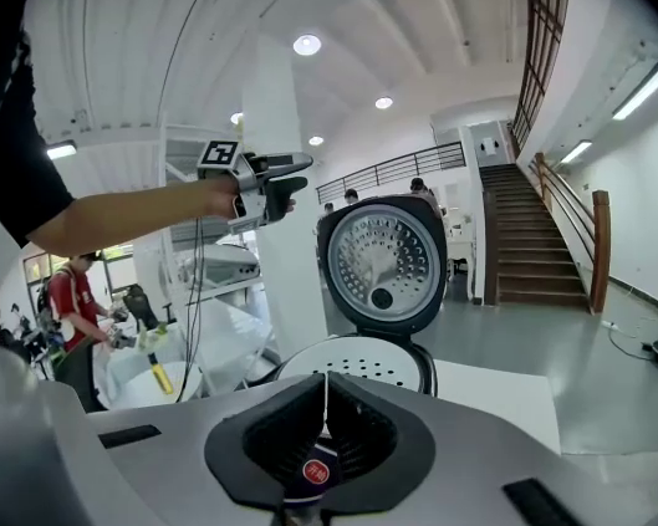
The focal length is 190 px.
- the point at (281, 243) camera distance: 0.934 m.
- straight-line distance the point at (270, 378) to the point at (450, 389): 0.461 m.
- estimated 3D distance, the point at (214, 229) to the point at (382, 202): 1.484 m.
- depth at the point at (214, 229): 1.380 m.
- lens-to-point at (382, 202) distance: 0.306 m.
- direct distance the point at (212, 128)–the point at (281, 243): 0.795 m.
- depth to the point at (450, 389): 0.381 m.
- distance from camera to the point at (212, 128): 0.857 m.
